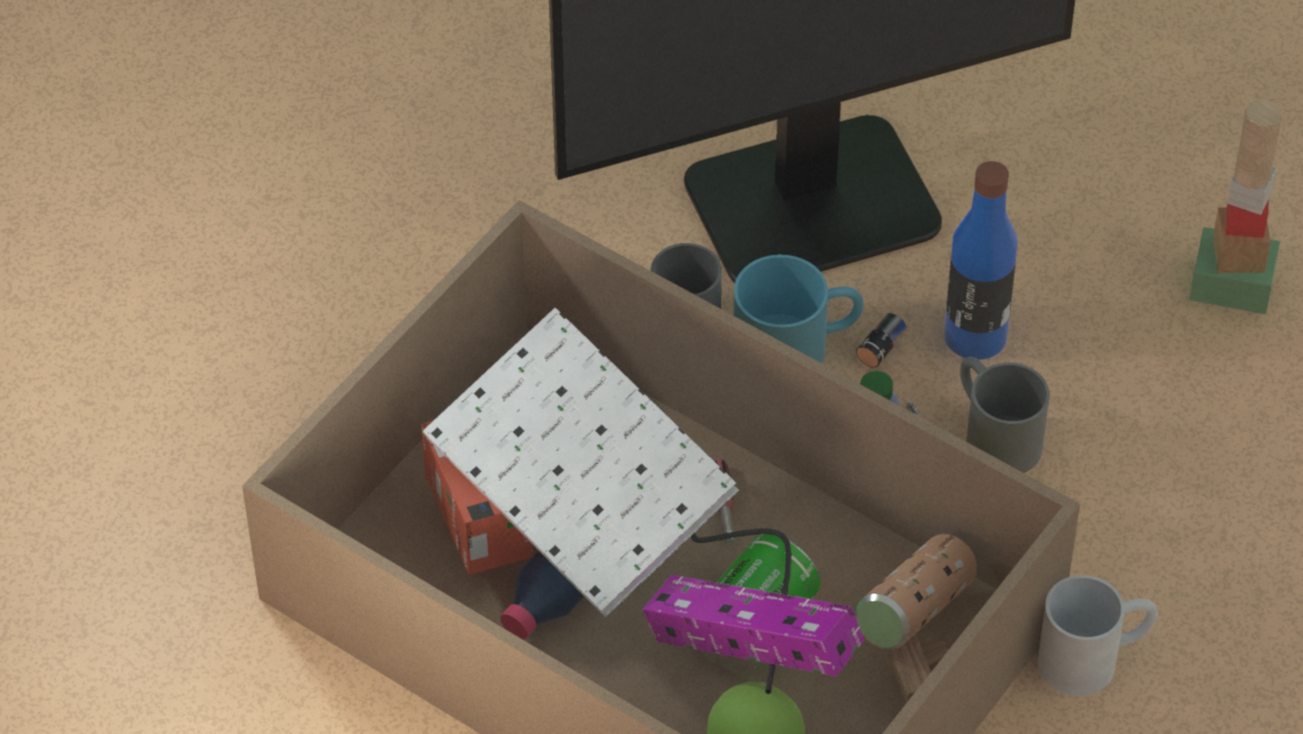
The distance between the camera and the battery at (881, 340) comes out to three hundred forty-six centimetres.
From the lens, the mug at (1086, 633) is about three hundred twenty-eight centimetres away.
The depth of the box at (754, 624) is three hundred ten centimetres.
